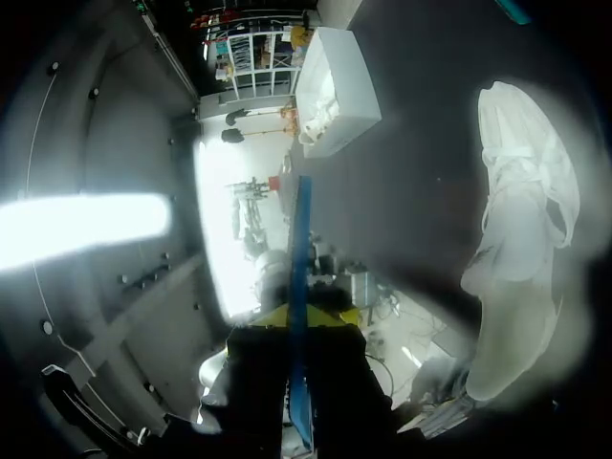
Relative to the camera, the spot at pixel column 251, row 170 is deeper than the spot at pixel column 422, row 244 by 4.31 m.
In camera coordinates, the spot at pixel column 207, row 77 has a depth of 3.74 m.
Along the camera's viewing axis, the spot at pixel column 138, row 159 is 2.61 m out.
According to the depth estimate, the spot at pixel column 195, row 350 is 3.69 m from the camera.
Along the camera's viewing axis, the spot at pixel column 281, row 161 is 4.67 m out.
